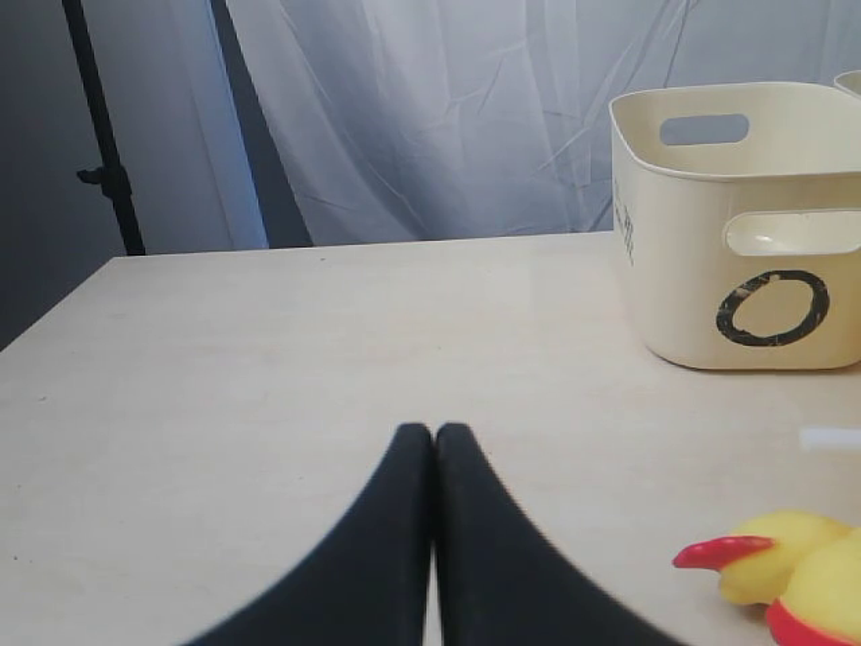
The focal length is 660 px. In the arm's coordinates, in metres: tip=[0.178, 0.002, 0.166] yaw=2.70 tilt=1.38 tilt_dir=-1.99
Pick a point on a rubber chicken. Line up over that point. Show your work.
Rubber chicken: pixel (794, 561)
Spot straight below the gripper: below the image
Gap right in the image ≈ 0.132 m
Gap up in the image ≈ 0.085 m
Image right, in the arm's axes = (cos(yaw), sin(yaw)) = (cos(2.70), sin(2.70)) = (-0.904, 0.427)
Image up, in the arm's axes = (-sin(yaw), cos(yaw)) = (-0.427, -0.904)
Move = gap right · image right + gap up · image up = 0.132 · (-0.904, 0.427) + 0.085 · (-0.427, -0.904) = (-0.156, -0.020) m
New position = tip + move = (0.178, 0.002) + (-0.156, -0.020) = (0.022, -0.018) m
Distance to move = √((-0.156)² + (-0.020)²) = 0.157 m
Lined up to begin with (within 0.02 m)? 0.157 ≥ 0.02, so no
